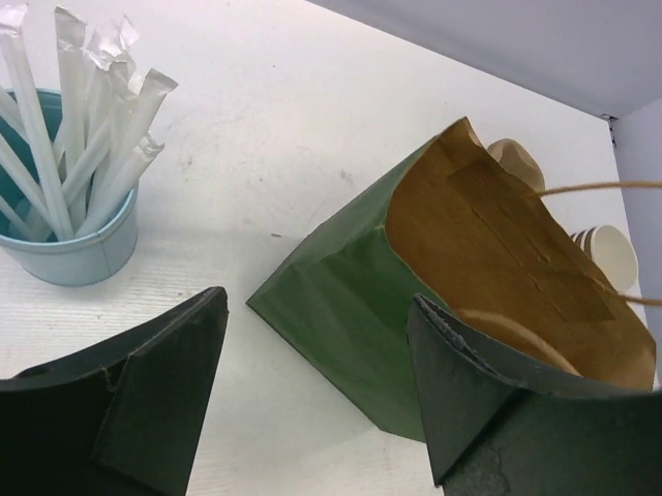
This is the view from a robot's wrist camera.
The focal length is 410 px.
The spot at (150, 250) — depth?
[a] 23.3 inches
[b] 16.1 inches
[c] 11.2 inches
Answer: b
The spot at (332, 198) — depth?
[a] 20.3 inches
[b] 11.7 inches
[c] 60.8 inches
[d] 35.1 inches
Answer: a
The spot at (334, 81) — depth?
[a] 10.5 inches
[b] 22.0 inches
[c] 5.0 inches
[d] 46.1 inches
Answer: b
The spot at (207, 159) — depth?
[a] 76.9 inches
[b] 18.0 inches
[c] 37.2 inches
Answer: b
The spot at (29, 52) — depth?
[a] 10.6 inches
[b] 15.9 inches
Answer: b
